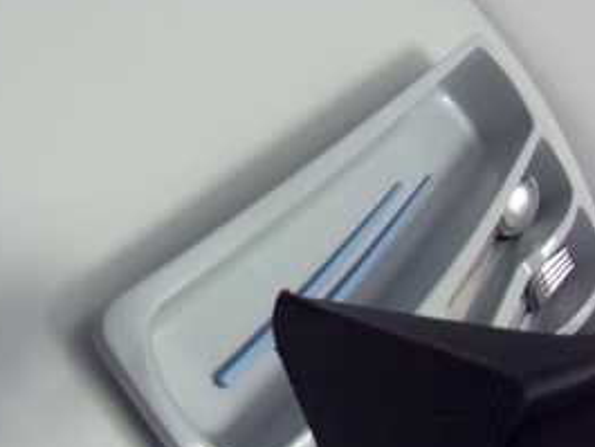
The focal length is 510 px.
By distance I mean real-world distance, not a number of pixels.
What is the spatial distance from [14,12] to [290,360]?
0.721 feet

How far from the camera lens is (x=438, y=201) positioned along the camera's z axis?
34.5cm

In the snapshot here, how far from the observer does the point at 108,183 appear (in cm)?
21.2

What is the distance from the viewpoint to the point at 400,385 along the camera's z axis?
0.253ft

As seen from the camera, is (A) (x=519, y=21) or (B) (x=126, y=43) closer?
(B) (x=126, y=43)

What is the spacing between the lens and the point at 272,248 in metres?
0.25

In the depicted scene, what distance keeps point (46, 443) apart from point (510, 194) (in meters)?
0.29

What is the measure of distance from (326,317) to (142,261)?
13.2 centimetres

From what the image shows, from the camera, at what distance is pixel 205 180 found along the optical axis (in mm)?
243

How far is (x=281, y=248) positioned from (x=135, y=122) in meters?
0.09

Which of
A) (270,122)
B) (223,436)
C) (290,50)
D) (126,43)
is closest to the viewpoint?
(223,436)

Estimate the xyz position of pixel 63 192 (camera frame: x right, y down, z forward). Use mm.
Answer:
(-97, -13, 198)

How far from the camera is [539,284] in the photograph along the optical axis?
383mm

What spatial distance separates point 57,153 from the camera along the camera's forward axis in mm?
202

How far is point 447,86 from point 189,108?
0.784 ft

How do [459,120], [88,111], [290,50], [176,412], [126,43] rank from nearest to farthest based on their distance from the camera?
[176,412] < [88,111] < [126,43] < [290,50] < [459,120]

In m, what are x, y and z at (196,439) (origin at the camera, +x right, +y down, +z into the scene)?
(-0.031, 0.076, 0.166)

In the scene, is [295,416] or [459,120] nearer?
[295,416]

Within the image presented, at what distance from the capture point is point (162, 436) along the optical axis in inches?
6.55

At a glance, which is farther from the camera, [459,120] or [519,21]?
[519,21]

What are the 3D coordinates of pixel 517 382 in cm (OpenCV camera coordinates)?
(2.7, 1.9, 5.5)

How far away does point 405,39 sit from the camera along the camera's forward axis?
1.362ft

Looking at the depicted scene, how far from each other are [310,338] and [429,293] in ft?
0.49
